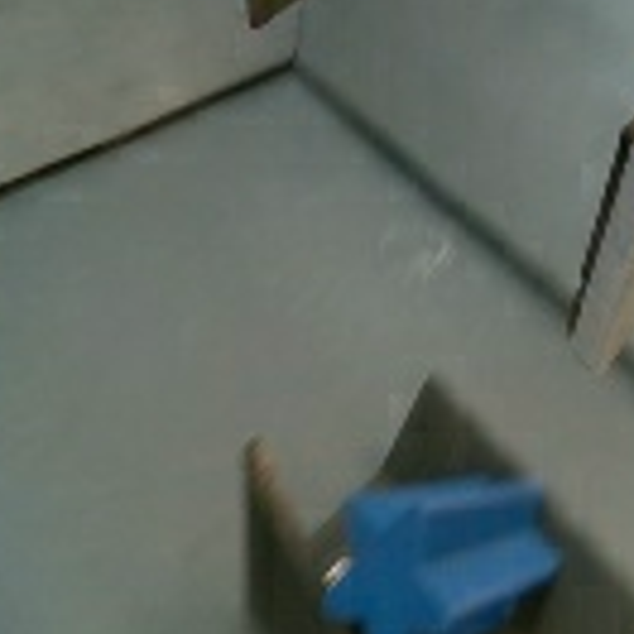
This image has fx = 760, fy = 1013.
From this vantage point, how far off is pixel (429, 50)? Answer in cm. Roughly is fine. 49 centimeters from the camera.
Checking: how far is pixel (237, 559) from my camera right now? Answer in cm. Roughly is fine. I'd estimate 32 centimeters.
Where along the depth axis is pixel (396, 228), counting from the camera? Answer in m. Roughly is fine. That's 0.46 meters.
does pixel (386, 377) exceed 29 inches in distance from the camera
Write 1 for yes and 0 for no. 0
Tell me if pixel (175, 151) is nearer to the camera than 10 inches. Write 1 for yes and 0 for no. 0
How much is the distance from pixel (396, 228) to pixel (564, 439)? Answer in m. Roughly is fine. The distance is about 0.15 meters.
